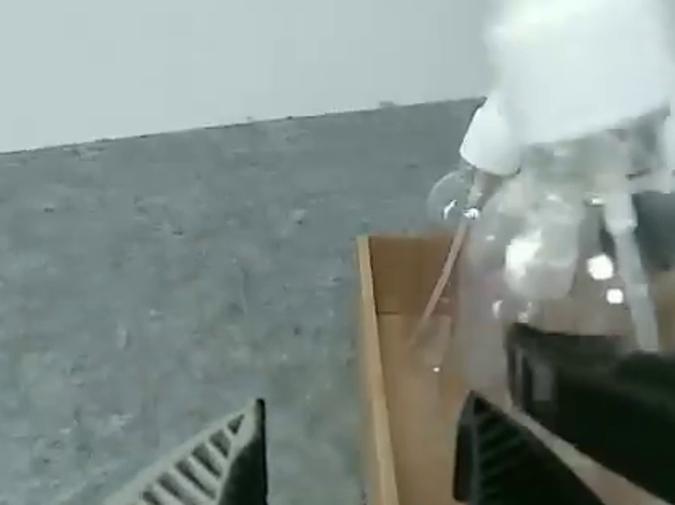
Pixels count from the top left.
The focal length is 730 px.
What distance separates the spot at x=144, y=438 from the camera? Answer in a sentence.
The photo places the spot at x=144, y=438 at a depth of 12.8 in.
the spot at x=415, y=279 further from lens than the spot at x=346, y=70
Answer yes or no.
no
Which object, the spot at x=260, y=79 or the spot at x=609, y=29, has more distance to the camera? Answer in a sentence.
Checking the spot at x=260, y=79 against the spot at x=609, y=29, the farther from the camera turns out to be the spot at x=260, y=79.
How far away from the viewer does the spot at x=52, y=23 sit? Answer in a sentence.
The camera's distance to the spot at x=52, y=23 comes out to 19.9 in.
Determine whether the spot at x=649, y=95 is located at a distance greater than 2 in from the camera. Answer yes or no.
yes
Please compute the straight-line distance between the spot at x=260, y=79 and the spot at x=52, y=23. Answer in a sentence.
Taking depth into account, the spot at x=260, y=79 and the spot at x=52, y=23 are 5.8 in apart.
